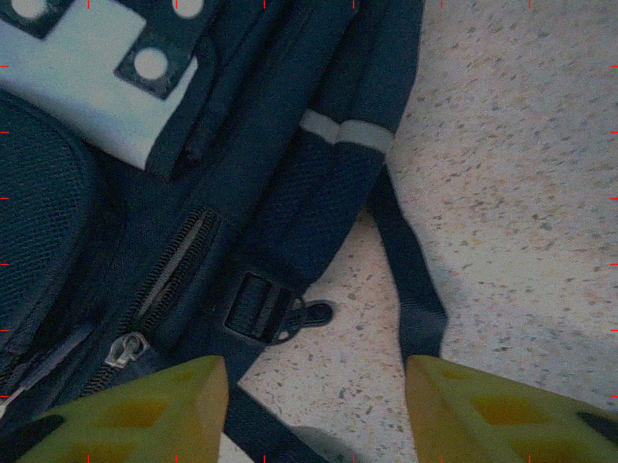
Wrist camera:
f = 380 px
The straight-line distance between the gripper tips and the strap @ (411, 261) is 5.0in.
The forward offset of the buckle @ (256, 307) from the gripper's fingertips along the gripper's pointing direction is 2.7in.
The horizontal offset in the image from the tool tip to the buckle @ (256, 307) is 1.0in left.
